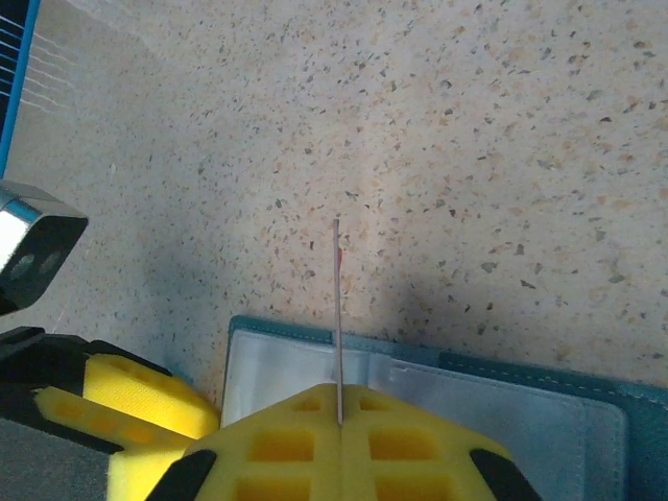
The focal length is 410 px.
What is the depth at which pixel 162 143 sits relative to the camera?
26.2cm

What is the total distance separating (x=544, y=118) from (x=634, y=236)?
4.1 centimetres

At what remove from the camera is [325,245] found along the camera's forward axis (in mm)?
162

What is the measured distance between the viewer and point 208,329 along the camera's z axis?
20.0 centimetres

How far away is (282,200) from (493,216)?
9.3cm

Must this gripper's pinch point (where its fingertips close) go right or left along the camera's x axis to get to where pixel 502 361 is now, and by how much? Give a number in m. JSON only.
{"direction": "right", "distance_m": 0.045}

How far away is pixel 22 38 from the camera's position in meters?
0.593

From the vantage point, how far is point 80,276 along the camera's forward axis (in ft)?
1.022

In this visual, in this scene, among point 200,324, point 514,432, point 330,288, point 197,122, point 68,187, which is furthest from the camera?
point 68,187

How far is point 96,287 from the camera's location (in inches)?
11.38

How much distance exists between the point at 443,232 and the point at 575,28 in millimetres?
69

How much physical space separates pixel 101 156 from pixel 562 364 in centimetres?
34.6

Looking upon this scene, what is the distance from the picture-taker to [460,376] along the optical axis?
114 millimetres

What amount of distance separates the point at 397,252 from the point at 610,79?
0.077 m

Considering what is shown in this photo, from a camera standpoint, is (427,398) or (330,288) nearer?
(427,398)

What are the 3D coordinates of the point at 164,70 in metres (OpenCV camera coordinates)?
(-0.118, -0.127, 0.279)

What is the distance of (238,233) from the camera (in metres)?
0.198

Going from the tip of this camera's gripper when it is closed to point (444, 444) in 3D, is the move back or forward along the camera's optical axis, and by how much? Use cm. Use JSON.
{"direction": "back", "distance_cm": 2.8}

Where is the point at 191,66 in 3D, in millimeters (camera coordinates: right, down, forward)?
(-91, -118, 255)

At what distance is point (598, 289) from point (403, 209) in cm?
6.3

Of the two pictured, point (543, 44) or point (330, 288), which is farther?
point (330, 288)

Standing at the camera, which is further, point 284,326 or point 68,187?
point 68,187

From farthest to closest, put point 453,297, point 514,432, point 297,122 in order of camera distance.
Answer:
1. point 297,122
2. point 453,297
3. point 514,432

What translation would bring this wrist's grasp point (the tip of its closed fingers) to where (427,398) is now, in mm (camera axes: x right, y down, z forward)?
(26, 7, 26)

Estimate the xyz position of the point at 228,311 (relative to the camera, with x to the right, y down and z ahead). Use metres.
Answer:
(-0.051, 0.027, 0.193)

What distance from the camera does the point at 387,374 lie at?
0.128m

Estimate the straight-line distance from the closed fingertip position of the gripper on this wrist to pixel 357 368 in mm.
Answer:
44
